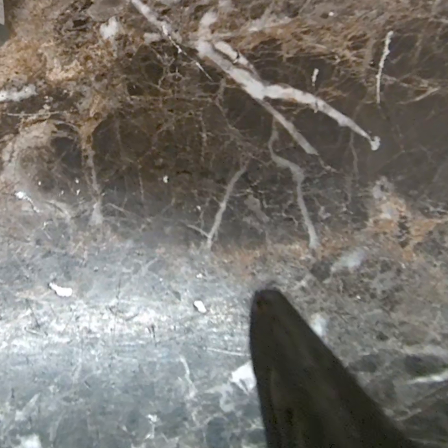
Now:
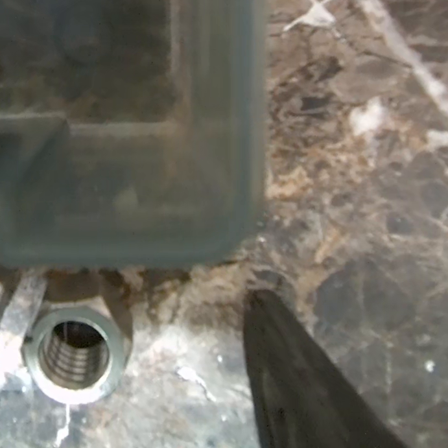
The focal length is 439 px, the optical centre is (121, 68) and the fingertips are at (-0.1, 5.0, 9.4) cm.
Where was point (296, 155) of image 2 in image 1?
[73, 53]
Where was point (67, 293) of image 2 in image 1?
out of view
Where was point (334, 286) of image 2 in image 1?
[102, 130]
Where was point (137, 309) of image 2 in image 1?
out of view
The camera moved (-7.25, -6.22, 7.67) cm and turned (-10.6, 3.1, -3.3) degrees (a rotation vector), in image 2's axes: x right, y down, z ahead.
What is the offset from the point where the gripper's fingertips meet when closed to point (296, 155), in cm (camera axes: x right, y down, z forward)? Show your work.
Same point in image 1: (73, 53)
Lens distortion: small
Corrected for the turn = (73, 53) rotated by (10.6, -3.1, 3.3) degrees = (51, -34)
Parallax in x = 51 − 296 = -245 px
Pixels from centre = 51 − 121 = -70 px
Depth = (focal length × move right − pixels from centre × move ahead) ÷ parallax = (439 × (-7.25) − (-70) × 7.67) ÷ (-245) = (-3182.75 − (-536.9)) ÷ (-245) = -2645.85 ÷ (-245) = 10.8 cm
Right of the camera = (x − centre x) × depth ÷ focal length = (296 − 121) × 10.8 ÷ 439 = 4.3 cm
Down from the camera = (y − centre y) × depth ÷ focal length = (155 − 68) × 10.8 ÷ 439 = 2.1 cm
From the fingertips = (right, down, depth) − fingertips = (4.3, 2.1, 10.8) − (-0.1, 5.0, 9.4) = (4.4, -2.9, 1.4) cm
Between the fingers? no
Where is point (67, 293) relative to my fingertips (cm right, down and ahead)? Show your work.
Same point in image 1: out of view, so can't triangulate
Depth by eye ≈ 10.5 cm
Right of the camera ≈ -1.3 cm
Down from the camera ≈ 5.0 cm
From the fingertips = (right, down, depth) − fingertips = (-1.3, 5.0, 10.5) − (-0.1, 5.0, 9.4) = (-1.2, 0.0, 1.1) cm
Between the fingers? maybe
